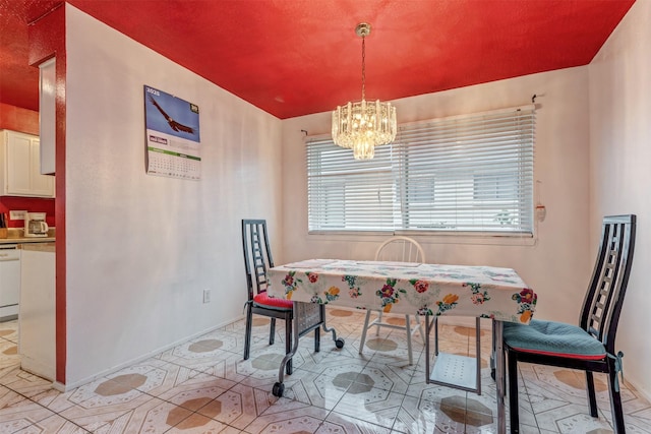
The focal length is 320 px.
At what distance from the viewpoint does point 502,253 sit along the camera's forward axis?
2996 mm

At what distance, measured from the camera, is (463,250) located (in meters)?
3.15

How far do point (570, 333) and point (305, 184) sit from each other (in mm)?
2994

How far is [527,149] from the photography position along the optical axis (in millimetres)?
2932

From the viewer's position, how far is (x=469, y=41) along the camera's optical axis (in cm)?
235

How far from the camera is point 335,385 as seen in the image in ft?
6.61

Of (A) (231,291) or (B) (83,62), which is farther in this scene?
(A) (231,291)

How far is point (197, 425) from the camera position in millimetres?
1622

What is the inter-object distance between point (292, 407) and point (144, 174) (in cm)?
195

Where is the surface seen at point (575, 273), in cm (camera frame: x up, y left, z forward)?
(-49, -216, 276)

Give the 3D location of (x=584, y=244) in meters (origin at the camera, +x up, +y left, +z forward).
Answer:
(-0.23, -2.21, 2.72)

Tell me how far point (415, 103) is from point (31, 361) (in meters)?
3.92

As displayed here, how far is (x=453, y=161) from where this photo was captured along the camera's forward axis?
126 inches

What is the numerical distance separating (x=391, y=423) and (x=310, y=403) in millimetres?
460

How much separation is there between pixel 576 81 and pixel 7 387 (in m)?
4.79

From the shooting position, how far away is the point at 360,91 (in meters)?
3.31

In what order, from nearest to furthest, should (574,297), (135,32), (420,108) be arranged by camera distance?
(135,32) → (574,297) → (420,108)

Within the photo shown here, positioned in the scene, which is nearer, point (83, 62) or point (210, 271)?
point (83, 62)

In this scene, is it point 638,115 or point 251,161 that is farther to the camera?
point 251,161

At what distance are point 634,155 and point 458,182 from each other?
133 cm

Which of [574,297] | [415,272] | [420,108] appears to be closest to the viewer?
[415,272]

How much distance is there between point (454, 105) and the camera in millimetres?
3225

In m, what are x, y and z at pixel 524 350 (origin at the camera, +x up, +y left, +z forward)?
(-0.62, -0.93, 1.49)
